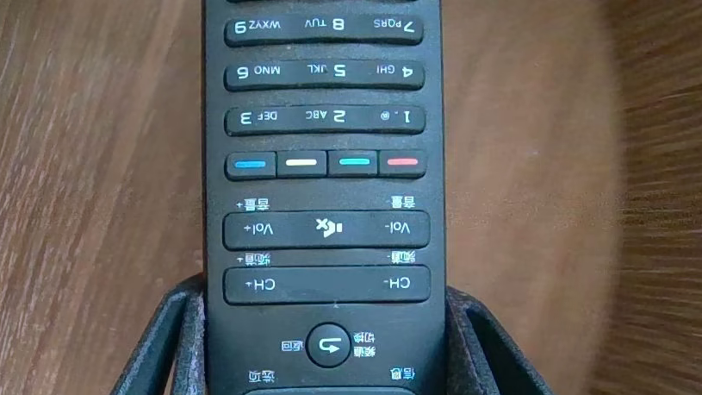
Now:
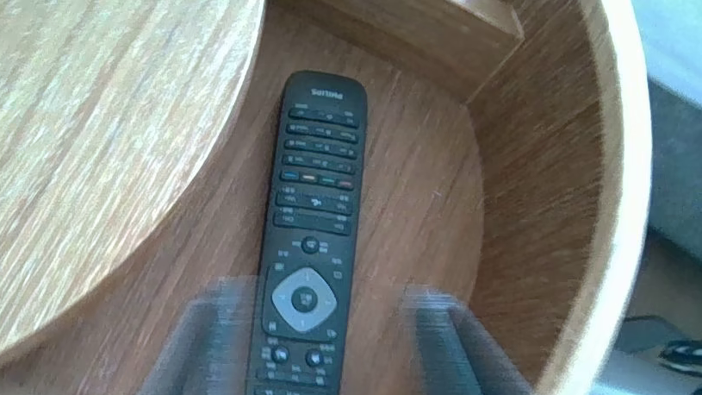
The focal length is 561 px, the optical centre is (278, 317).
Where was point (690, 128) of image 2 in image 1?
out of view
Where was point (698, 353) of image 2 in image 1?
out of view
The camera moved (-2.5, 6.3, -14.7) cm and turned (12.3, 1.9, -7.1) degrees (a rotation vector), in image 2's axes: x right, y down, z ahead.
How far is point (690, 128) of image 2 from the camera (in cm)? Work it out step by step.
Same point in image 1: out of view, so can't triangulate
Depth by eye ~ 53.2 cm
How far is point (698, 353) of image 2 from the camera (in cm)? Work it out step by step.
Same point in image 1: out of view, so can't triangulate
Depth by eye ~ 36.5 cm
